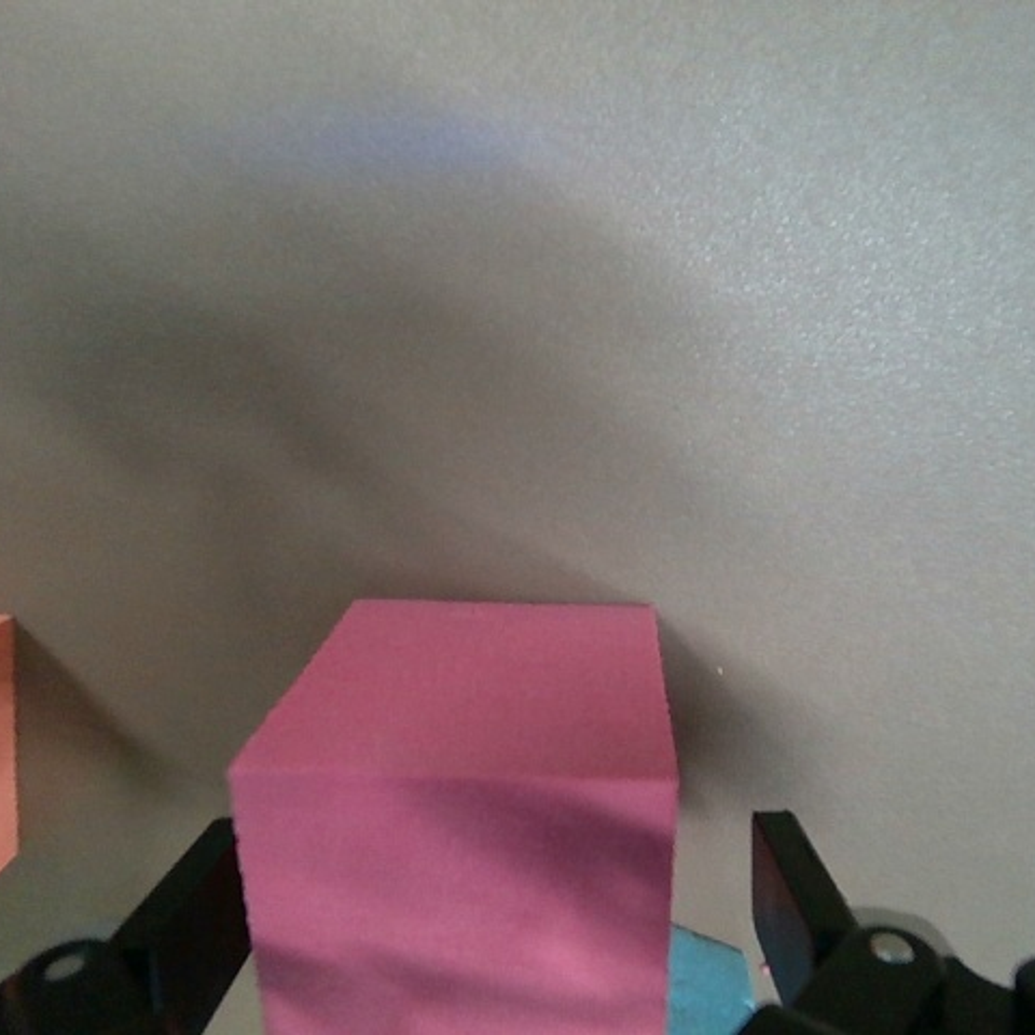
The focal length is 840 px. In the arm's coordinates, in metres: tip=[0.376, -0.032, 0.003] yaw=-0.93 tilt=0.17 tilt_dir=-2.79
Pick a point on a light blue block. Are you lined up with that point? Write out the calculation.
Light blue block: at (710, 975)
Spot straight below the gripper: (512, 800)
Error right in the image ≈ 0.041 m
Error up in the image ≈ -0.037 m
Image right, in the arm's axes = (cos(yaw), sin(yaw)) = (cos(-0.93), sin(-0.93)) = (0.598, -0.802)
Image up, in the arm's axes = (-sin(yaw), cos(yaw)) = (0.802, 0.598)
Move = error right · image right + error up · image up = 0.041 · (0.598, -0.802) + (-0.037) · (0.802, 0.598) = (-0.005, -0.055) m
Target = tip + move = (0.376, -0.032) + (-0.005, -0.055) = (0.371, -0.087) m
Length of the move = √((-0.005)² + (-0.055)²) = 0.055 m
Lined up (within 0.02 m)? 0.055 ≥ 0.02, so no
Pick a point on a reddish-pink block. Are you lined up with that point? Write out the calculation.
Reddish-pink block: at (456, 796)
Spot straight below the gripper: (512, 800)
Error right in the image ≈ 0.000 m
Error up in the image ≈ 0.041 m
Image right, in the arm's axes = (cos(yaw), sin(yaw)) = (cos(-0.93), sin(-0.93)) = (0.598, -0.802)
Image up, in the arm's axes = (-sin(yaw), cos(yaw)) = (0.802, 0.598)
Move = error right · image right + error up · image up = 0.000 · (0.598, -0.802) + 0.041 · (0.802, 0.598) = (0.033, 0.025) m
Target = tip + move = (0.376, -0.032) + (0.033, 0.025) = (0.409, -0.007) m
Length of the move = √(0.033² + 0.025²) = 0.041 m
Lined up (within 0.02 m)? 0.041 ≥ 0.02, so no
